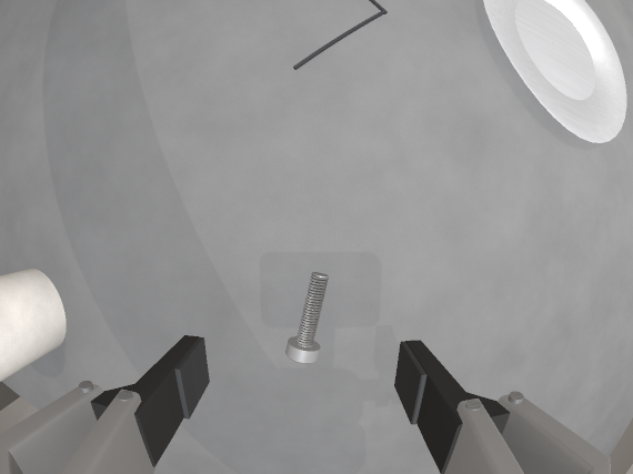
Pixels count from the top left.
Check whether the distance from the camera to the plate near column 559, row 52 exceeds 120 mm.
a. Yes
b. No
a

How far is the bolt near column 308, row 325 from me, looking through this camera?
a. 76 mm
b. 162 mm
b

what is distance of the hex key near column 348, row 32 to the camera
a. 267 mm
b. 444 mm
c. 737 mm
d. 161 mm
d

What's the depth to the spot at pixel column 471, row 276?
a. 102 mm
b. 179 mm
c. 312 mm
b

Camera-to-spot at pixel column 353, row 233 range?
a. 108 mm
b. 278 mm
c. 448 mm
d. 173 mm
d

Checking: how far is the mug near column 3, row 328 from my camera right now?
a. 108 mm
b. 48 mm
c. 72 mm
a

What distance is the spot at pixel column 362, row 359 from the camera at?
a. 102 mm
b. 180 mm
b

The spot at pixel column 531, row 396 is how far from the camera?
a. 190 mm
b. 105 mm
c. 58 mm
a

